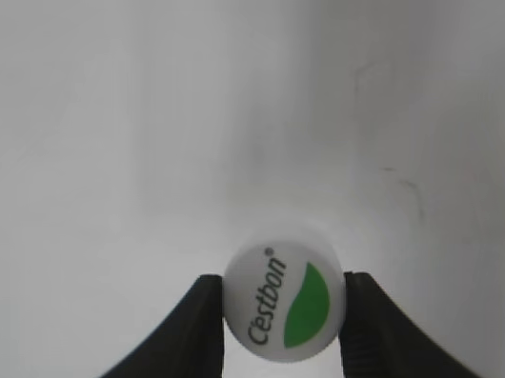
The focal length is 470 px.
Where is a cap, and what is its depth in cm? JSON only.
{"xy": [284, 303], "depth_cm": 11.0}
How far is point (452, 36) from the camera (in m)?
0.158
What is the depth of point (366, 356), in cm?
9.2
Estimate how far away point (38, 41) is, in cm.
17.1
